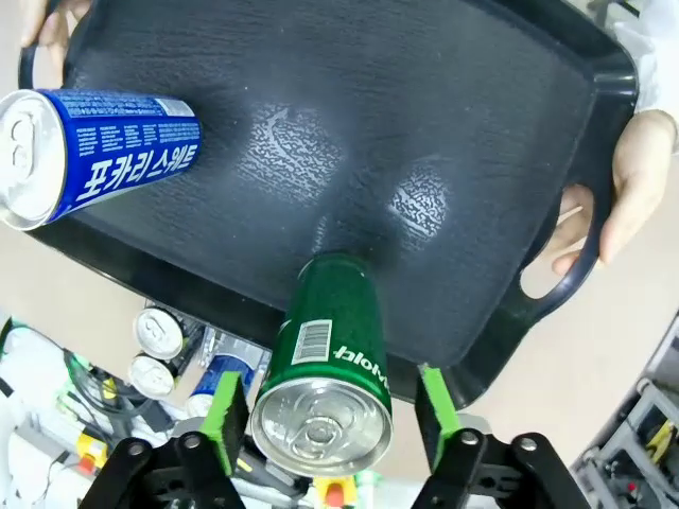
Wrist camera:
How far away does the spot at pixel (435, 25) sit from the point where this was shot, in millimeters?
The camera is 213 millimeters from the spot at pixel (435, 25).

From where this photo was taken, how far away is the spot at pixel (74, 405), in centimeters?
64.6 centimeters or so.

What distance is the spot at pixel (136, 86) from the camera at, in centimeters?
Somewhere near 22.8 centimeters.

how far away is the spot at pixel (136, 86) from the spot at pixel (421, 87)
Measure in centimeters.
About 19.8 centimeters.

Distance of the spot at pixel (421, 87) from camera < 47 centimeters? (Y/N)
Y.

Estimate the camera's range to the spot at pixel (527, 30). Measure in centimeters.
Somewhere near 20.7 centimeters.

